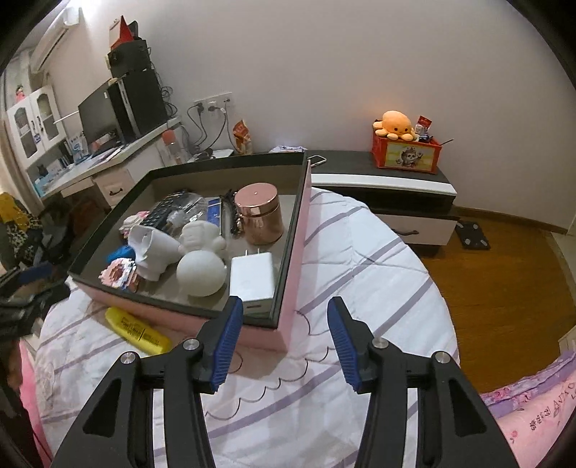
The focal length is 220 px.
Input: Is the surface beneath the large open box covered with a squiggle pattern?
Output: Yes, the surface beneath the box has a pattern of dark squiggles.
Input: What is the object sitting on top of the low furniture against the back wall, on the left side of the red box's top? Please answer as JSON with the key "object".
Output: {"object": "orange plush toy"}
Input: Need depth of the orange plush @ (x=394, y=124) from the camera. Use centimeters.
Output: 78.5 cm
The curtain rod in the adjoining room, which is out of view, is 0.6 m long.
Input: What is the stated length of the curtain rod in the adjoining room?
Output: 0.6 m
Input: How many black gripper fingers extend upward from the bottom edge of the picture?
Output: Two black gripper fingers extend upward from the bottom edge.
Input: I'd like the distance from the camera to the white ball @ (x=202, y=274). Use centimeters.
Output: 18.3 cm
